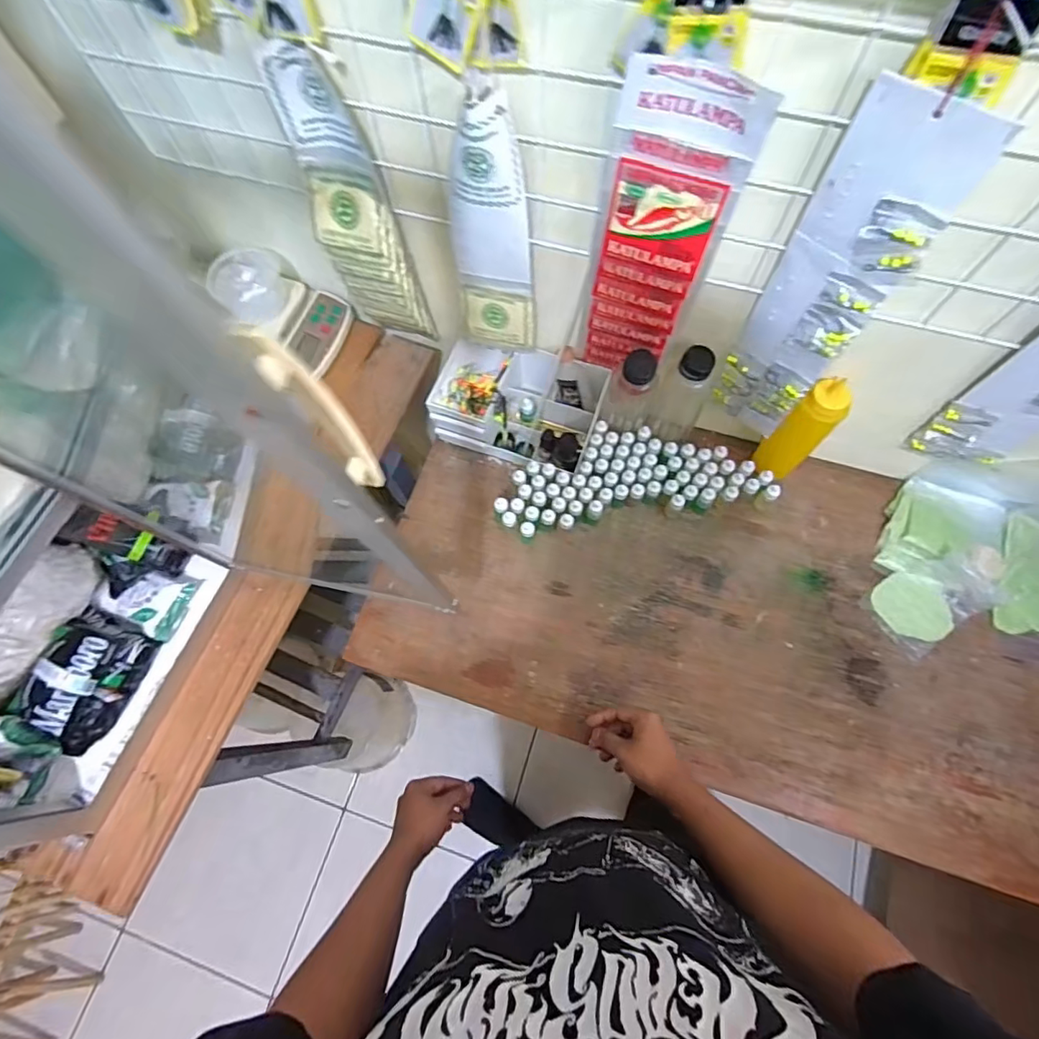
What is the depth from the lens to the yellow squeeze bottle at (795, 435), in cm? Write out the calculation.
Opposite edges: (844, 379), (759, 471)
Actual span parallel to the image plane ≈ 16.7 cm
Apparent span = √((844 - 759)² + (471 - 379)²) = 125 px
Focal length ≈ 540 px
Depth = focal length · actual span / apparent span = 540 · 16.7 / 125 = 72.1 cm
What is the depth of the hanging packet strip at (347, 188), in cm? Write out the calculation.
Opposite edges: (288, 40), (392, 329)
Actual span parallel to the image plane ≈ 35.8 cm
Apparent span = √((392 - 288)² + (329 - 40)²) = 307 px
Depth = focal length · actual span / apparent span = 540 · 35.8 / 307 = 63.0 cm
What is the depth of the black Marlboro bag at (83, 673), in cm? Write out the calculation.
Opposite edges: (126, 621), (44, 736)
Actual span parallel to the image plane ≈ 15.4 cm
Apparent span = √((126 - 44)² + (736 - 621)²) = 141 px
Depth = focal length · actual span / apparent span = 540 · 15.4 / 141 = 59.0 cm
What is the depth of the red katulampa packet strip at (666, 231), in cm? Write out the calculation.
Opposite edges: (711, 64), (600, 367)
Actual span parallel to the image plane ≈ 33.5 cm
Apparent span = √((711 - 600)² + (367 - 64)²) = 323 px
Depth = focal length · actual span / apparent span = 540 · 33.5 / 323 = 56.0 cm
